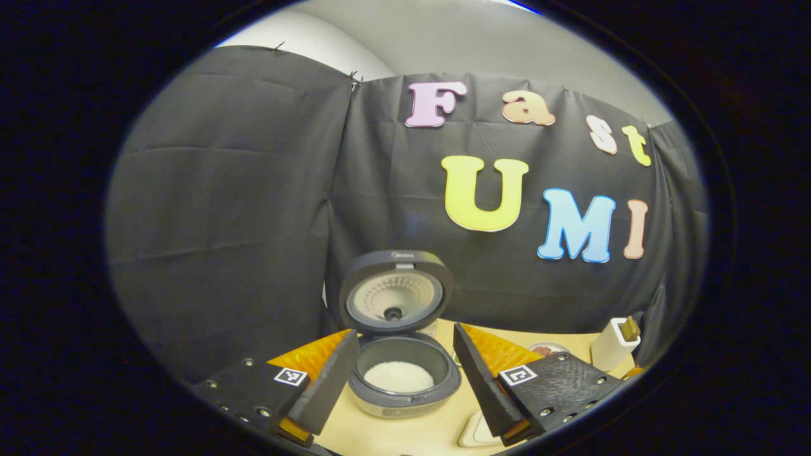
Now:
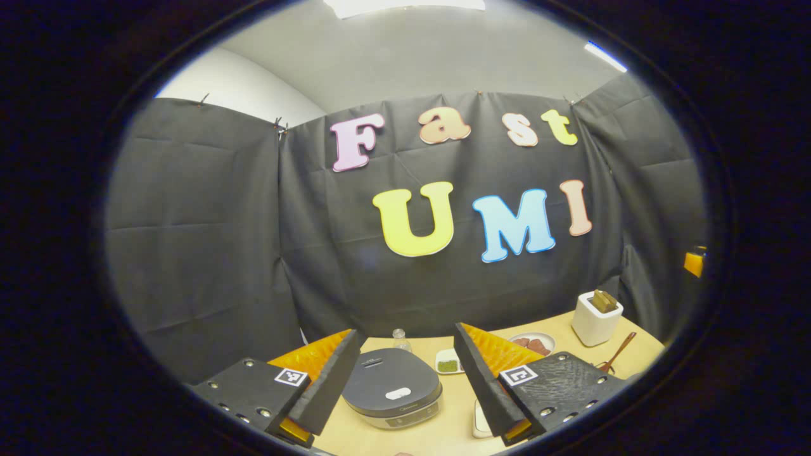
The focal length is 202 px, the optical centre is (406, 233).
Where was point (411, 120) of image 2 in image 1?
[495, 95]
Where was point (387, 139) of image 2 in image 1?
[467, 107]
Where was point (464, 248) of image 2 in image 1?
[523, 236]
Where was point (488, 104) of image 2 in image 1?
[574, 102]
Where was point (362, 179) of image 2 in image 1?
[434, 139]
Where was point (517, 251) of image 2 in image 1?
[573, 254]
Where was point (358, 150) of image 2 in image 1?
[435, 111]
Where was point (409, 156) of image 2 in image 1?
[488, 128]
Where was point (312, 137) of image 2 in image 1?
[387, 91]
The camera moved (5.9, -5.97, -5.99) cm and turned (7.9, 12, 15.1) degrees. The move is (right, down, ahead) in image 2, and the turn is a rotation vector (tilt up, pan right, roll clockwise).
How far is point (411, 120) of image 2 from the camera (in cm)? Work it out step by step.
Same point in image 1: (495, 95)
Lens distortion: too large to triangulate
Depth ≈ 87.0 cm
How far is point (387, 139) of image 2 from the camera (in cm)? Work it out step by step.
Same point in image 1: (467, 107)
Lens distortion: too large to triangulate
Depth ≈ 88.5 cm
